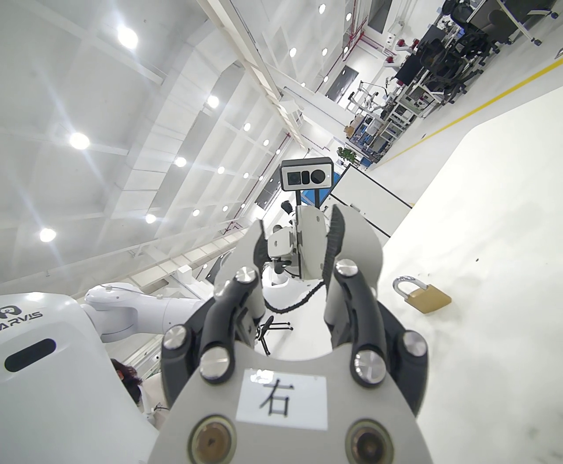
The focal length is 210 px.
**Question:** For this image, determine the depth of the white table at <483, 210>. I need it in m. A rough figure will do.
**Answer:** Approx. 0.28 meters.

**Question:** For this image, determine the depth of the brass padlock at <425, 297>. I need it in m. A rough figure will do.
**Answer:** Approx. 0.26 meters.

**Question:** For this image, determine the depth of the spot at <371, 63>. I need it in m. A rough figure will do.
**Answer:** Approx. 5.87 meters.

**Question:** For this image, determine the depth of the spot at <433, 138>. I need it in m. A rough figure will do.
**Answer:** Approx. 3.43 meters.

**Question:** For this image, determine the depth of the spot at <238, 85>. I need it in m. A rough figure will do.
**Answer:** Approx. 4.18 meters.

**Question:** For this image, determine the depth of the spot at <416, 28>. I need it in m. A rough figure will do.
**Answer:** Approx. 4.72 meters.

